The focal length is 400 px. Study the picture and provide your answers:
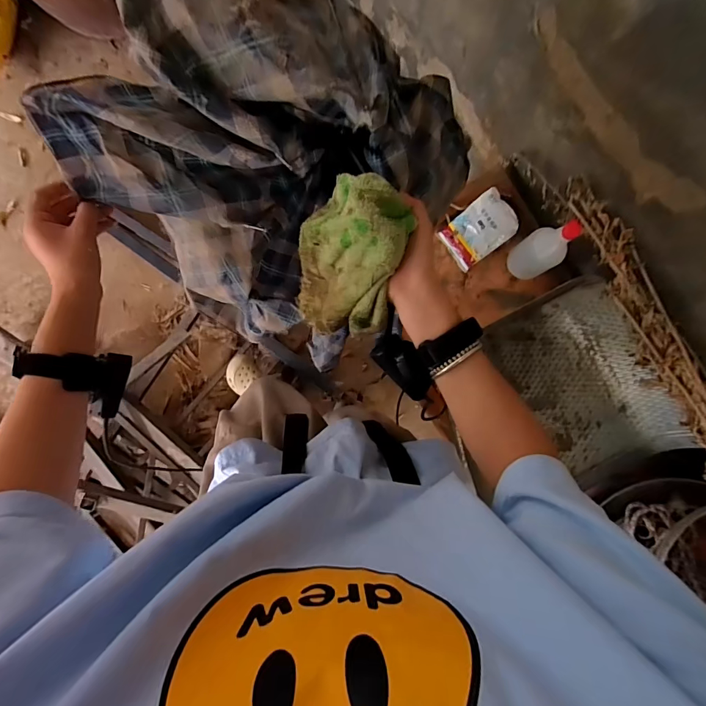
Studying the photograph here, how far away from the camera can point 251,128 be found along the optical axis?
373mm

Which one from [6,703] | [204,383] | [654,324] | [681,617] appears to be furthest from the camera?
[204,383]

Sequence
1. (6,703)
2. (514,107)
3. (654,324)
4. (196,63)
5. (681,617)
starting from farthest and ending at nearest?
(514,107)
(654,324)
(196,63)
(681,617)
(6,703)

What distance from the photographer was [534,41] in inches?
30.19

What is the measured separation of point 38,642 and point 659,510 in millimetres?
1059

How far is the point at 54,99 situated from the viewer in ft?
1.166

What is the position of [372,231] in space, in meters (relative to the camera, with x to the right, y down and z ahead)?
(0.018, -0.112, 0.368)

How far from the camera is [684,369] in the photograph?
743mm

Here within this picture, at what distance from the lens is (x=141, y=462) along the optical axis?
1235 mm

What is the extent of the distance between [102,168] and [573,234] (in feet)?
2.596

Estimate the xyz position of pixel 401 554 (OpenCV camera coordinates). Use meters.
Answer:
(0.039, 0.160, 0.318)

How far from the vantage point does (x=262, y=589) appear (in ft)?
0.948

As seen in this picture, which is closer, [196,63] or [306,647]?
[306,647]

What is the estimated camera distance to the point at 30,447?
0.328m

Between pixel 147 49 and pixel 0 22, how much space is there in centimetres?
153.6

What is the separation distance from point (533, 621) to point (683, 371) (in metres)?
0.741

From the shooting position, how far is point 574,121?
78.9 cm

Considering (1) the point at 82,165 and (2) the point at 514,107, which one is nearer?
(1) the point at 82,165

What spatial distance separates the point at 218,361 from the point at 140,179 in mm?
1003

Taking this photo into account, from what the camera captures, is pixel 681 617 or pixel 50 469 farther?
pixel 50 469

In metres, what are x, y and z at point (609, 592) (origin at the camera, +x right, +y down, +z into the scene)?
(0.145, 0.135, 0.225)

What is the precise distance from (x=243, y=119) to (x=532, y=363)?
840 millimetres

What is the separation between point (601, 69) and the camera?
2.264 ft
